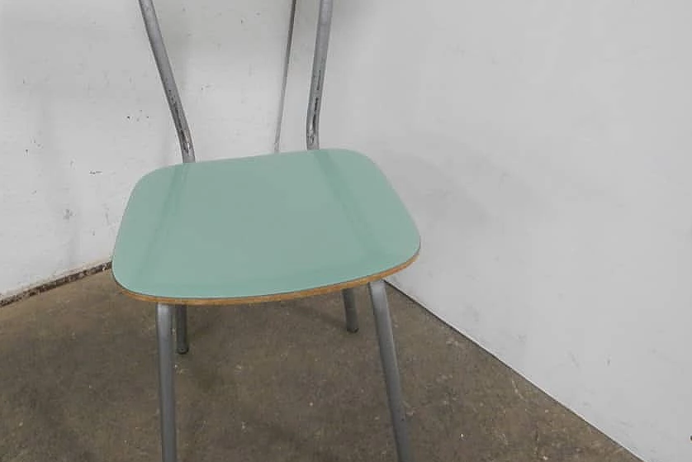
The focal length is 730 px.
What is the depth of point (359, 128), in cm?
138.7
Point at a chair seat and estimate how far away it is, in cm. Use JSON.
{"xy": [262, 228], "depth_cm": 89.4}
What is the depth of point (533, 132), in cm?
109.3
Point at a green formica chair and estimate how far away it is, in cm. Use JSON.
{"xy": [277, 190], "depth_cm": 97.3}
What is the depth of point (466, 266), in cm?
128.3
